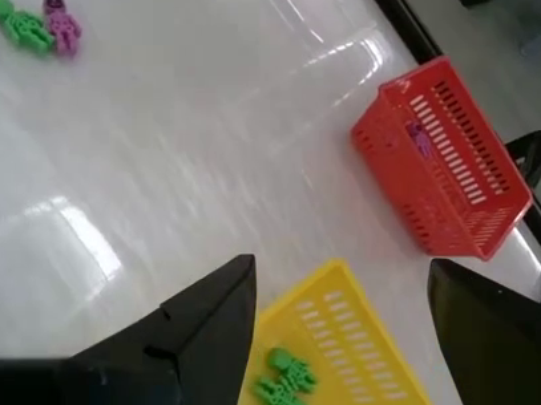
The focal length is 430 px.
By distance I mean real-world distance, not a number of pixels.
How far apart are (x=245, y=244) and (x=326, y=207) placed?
0.07 metres

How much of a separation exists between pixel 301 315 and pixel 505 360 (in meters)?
0.21

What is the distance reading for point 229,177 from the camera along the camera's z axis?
11.39 inches

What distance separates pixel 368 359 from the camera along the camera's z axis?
10.00 inches

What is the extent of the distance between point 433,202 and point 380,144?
6.0cm

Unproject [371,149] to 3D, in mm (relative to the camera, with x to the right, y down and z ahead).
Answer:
(81, -42, 342)

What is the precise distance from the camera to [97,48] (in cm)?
27.9

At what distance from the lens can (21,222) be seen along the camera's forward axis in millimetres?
223

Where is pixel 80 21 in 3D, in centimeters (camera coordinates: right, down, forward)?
(-11.9, -11.4, 28.0)

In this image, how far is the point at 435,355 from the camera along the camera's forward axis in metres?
0.32

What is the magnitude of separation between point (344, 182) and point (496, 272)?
182 mm

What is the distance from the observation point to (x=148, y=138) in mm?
272

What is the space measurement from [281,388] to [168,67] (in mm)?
218

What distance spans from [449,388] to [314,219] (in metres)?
0.16

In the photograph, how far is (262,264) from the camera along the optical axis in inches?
10.89

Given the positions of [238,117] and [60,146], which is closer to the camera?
[60,146]

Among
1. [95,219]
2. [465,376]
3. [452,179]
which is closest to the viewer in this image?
[465,376]

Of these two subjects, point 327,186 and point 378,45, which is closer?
point 327,186

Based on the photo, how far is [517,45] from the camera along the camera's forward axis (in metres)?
2.42

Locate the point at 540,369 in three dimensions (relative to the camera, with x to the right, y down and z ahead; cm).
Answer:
(4.0, 2.5, 6.1)

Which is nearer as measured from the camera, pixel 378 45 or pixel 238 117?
pixel 238 117

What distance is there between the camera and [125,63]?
0.28 m

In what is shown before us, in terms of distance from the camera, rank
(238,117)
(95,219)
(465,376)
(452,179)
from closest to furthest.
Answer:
(465,376) → (95,219) → (238,117) → (452,179)
